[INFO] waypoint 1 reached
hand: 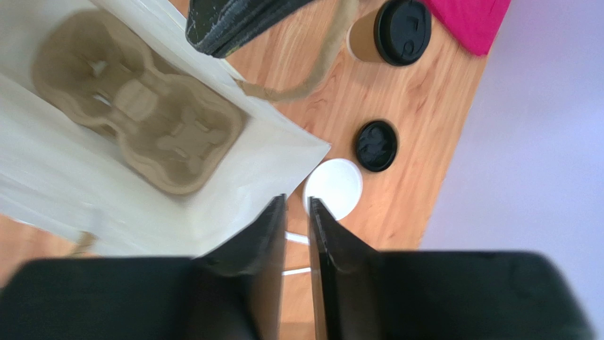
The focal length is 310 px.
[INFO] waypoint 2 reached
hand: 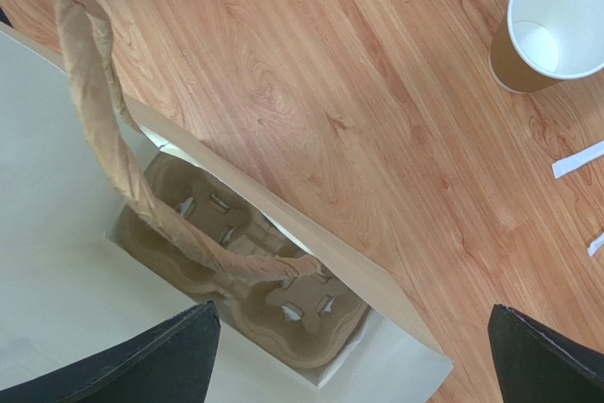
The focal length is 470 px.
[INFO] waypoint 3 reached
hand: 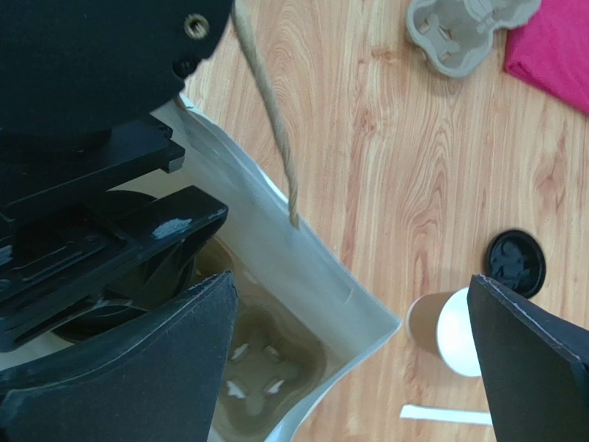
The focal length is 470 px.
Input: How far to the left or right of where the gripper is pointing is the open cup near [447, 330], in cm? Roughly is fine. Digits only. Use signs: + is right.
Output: 9
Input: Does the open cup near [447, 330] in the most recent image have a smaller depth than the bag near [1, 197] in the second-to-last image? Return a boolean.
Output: false
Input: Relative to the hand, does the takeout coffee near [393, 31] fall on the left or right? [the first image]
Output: right
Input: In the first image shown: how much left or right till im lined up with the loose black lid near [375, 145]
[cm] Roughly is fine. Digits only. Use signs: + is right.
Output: 14
